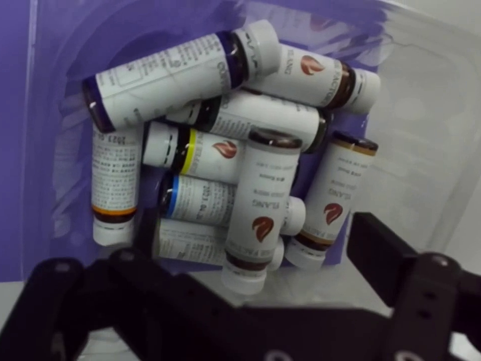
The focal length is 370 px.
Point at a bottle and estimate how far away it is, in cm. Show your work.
Location: (194, 71)
Opposite edges: (88, 109), (278, 42)
Size in pixels = sqrt((278 - 88)^2 + (109 - 42)^2) = 201 px
Physical size ≈ 7.9 cm
Depth = focal length * physical size / size in pixels = 370 * 7.9 / 201 = 14.5 cm
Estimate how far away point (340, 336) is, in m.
0.086
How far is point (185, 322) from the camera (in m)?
0.083
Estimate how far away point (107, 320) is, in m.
0.116
